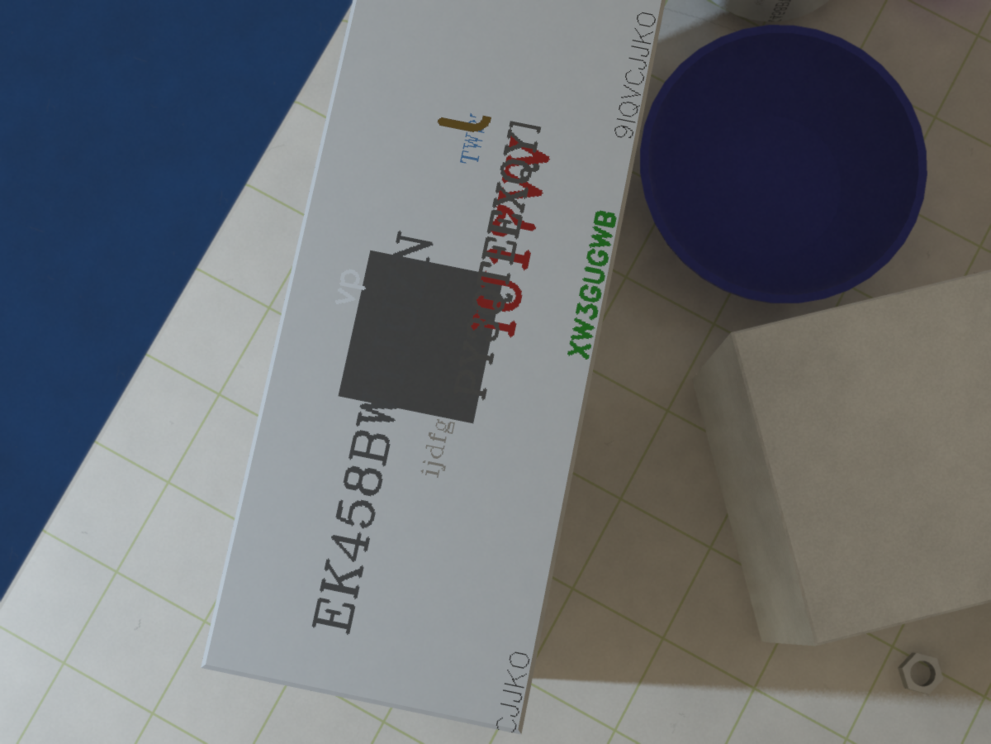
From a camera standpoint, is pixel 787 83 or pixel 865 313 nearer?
pixel 865 313

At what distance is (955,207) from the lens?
596mm

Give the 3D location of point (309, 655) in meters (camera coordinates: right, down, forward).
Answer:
(-0.033, 0.050, 0.282)

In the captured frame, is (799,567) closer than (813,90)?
Yes

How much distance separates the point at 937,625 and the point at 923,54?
21.3cm

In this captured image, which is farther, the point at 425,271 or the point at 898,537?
the point at 898,537

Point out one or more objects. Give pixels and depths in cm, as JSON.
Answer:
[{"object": "box", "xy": [436, 355], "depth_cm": 29.0}]

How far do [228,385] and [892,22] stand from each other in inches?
11.19

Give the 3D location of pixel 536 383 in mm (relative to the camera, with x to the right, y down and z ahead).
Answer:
(7, 2, 289)

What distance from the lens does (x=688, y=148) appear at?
591mm

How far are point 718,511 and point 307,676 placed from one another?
0.32m

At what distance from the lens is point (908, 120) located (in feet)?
1.86

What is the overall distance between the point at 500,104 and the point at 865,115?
1.048 ft

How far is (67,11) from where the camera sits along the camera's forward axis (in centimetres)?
143.7

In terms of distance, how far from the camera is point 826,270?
0.58 m

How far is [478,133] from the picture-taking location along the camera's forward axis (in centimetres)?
29.6

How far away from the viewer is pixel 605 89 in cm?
29.8

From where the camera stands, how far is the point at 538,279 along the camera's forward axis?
29.2 centimetres
